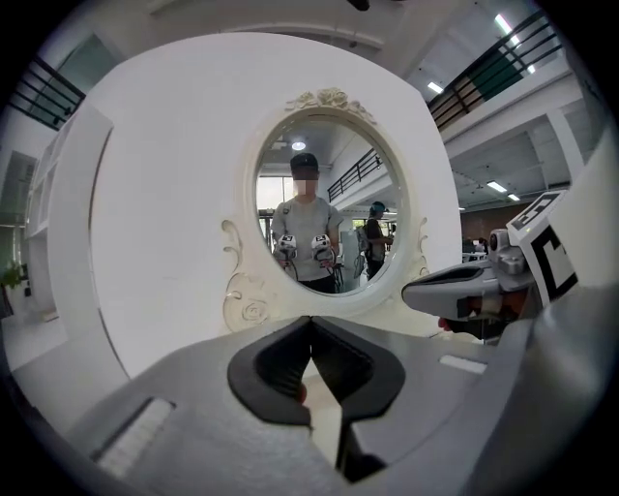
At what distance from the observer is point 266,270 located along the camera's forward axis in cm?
33.0

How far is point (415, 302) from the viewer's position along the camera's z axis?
12.9 centimetres

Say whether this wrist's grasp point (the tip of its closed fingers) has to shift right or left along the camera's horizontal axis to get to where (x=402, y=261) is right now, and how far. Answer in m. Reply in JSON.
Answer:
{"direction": "right", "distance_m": 0.277}

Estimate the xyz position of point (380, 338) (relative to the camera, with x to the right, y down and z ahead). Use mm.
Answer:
(38, 48, 64)

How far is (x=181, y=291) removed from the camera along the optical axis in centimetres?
29.8

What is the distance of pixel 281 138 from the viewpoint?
0.361m

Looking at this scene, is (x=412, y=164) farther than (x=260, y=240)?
Yes

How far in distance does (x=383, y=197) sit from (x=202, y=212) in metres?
0.517

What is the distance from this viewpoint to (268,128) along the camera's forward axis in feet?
1.049

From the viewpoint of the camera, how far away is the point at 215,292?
0.314m

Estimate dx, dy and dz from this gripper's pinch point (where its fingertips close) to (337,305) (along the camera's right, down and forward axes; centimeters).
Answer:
(6.8, 10.3, 25.3)

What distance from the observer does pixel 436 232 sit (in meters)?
0.447

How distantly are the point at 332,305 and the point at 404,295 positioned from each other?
24.3 centimetres

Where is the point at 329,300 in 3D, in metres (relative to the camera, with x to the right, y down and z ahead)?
(0.057, 0.144, 0.370)

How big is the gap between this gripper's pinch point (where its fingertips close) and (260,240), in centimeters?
25.2

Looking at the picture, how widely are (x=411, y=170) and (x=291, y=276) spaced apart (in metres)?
0.529

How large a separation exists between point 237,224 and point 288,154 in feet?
0.791

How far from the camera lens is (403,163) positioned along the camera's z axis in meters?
0.396

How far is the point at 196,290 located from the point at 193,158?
1.119 feet

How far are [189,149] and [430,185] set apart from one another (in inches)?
32.08

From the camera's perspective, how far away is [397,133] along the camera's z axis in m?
0.406

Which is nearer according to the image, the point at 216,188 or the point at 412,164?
the point at 216,188

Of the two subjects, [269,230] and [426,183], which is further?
[426,183]

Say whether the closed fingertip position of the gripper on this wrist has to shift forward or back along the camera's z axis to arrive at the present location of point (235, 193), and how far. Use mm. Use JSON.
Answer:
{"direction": "forward", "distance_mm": 202}

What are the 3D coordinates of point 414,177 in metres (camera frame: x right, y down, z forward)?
(0.371, -0.239, 0.416)
